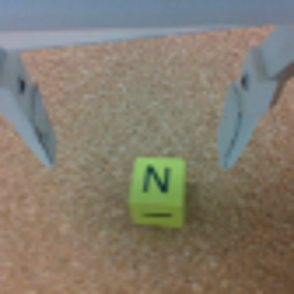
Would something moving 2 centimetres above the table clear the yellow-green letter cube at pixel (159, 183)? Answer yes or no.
no
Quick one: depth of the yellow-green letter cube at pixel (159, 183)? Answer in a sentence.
The picture puts the yellow-green letter cube at pixel (159, 183) at a depth of 24.1 centimetres.
